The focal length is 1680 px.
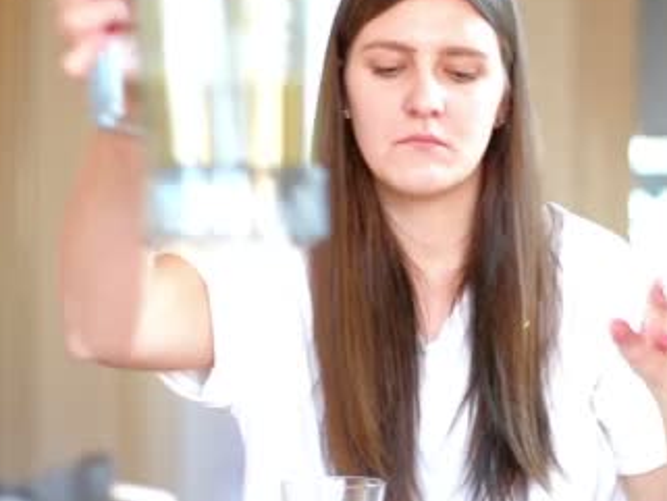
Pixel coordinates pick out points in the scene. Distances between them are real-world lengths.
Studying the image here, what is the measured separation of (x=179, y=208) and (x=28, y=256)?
367 centimetres

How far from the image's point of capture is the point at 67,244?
122 cm

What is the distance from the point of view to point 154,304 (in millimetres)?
1491

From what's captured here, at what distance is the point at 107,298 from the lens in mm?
1273

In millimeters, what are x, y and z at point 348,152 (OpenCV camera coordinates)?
(13, -86, 1495)

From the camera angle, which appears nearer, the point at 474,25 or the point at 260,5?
the point at 260,5

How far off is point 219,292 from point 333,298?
11 cm

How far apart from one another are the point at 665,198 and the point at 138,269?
332cm

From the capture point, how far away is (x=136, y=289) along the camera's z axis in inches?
50.4

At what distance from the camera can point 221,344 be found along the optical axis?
60.1 inches

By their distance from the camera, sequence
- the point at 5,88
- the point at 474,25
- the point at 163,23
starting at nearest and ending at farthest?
1. the point at 163,23
2. the point at 474,25
3. the point at 5,88

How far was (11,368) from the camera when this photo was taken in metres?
4.34

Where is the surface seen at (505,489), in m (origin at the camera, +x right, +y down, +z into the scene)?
(0.14, 0.20, 1.40)

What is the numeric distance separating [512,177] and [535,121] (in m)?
0.06

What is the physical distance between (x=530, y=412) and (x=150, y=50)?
2.25 ft

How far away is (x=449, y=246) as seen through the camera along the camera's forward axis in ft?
4.98

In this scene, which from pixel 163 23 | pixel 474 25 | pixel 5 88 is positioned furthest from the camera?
pixel 5 88

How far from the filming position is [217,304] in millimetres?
1536

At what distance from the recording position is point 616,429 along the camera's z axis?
146 cm

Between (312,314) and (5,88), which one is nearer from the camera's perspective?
(312,314)

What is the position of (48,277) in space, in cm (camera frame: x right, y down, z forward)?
(-75, 7, 444)

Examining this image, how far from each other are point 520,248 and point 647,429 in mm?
195

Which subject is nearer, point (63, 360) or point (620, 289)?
point (620, 289)
